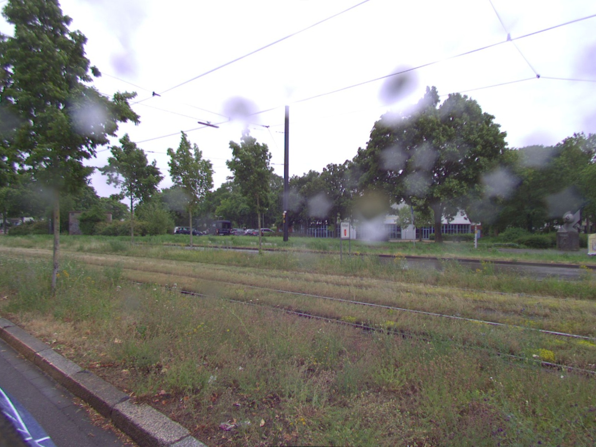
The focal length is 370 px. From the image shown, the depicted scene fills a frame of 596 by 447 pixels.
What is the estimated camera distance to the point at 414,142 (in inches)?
1136

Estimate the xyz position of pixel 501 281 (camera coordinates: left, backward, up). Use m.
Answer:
(-5.00, -9.01, -1.40)

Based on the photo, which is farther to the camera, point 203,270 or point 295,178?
point 295,178

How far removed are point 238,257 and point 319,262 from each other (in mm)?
3772

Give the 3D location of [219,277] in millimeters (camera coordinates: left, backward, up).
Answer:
(2265, -10886, -1529)

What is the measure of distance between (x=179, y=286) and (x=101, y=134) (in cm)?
388

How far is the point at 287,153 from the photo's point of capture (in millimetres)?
30967

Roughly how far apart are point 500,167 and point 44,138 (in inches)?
1108

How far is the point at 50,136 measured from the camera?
284 inches

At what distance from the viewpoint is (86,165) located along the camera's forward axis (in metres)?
7.80

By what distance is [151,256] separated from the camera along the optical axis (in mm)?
19538

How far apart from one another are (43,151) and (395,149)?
26.2 metres

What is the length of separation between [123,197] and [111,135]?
1850cm

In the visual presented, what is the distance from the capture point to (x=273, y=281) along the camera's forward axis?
1006 cm

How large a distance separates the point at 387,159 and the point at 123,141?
750 inches

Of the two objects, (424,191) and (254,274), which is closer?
(254,274)

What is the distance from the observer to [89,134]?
762cm

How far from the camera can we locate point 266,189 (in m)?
17.7

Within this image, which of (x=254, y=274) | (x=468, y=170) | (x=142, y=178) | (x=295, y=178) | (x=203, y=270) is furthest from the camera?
(x=295, y=178)

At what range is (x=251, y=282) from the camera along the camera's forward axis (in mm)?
9999

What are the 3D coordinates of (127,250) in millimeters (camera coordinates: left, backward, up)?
(9761, -21575, -1537)

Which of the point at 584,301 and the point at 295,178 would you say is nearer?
the point at 584,301

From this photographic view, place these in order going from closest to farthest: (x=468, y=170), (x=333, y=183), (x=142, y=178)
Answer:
(x=142, y=178) < (x=468, y=170) < (x=333, y=183)
